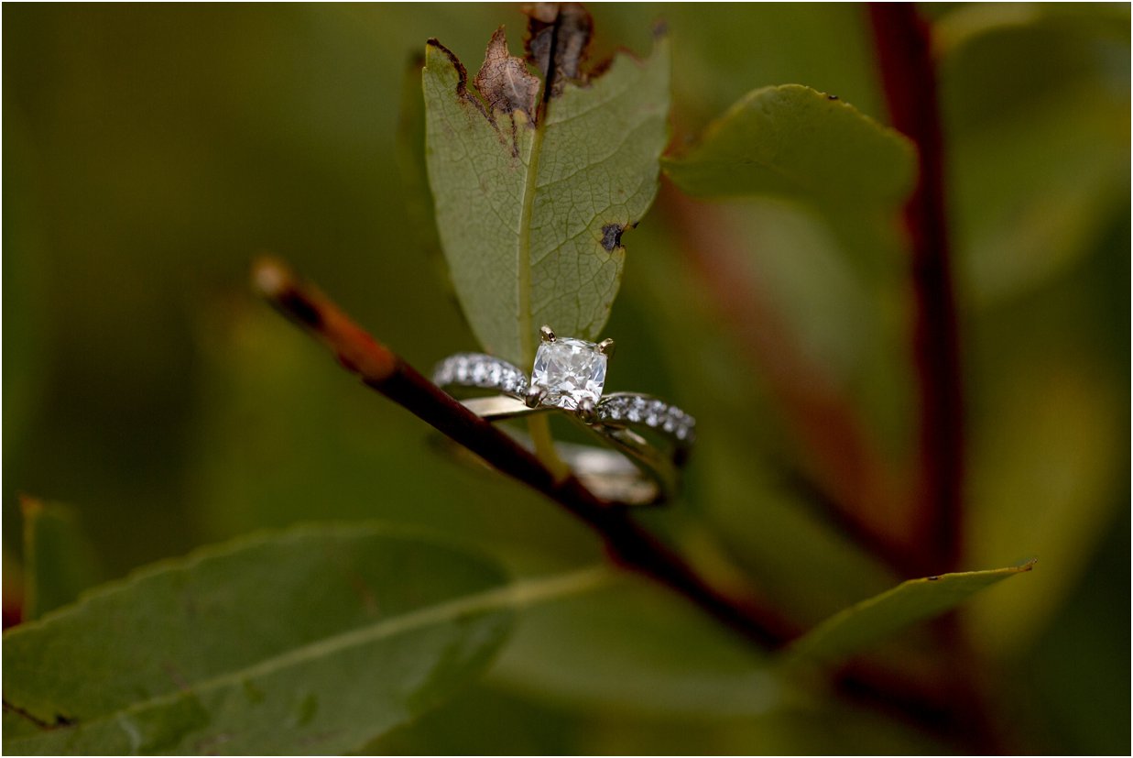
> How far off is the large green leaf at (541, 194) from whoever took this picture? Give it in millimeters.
112 millimeters
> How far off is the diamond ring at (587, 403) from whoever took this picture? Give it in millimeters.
114 millimeters
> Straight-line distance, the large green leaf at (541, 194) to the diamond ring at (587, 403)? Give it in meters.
0.016 meters
